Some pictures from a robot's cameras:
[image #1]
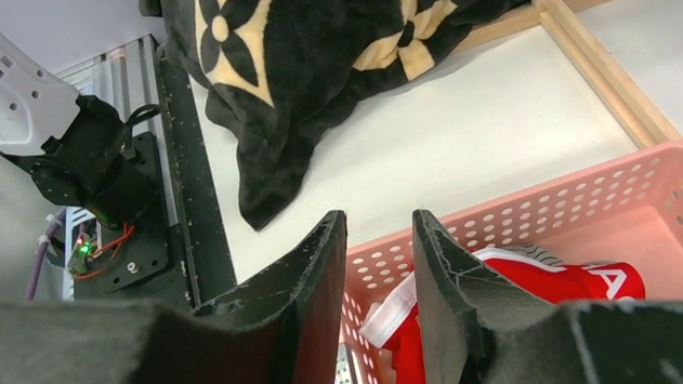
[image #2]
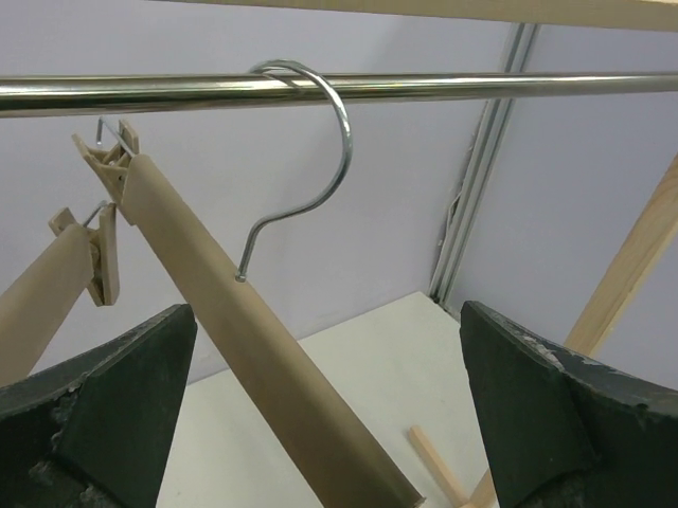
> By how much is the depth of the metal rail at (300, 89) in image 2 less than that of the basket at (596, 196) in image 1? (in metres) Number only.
0.231
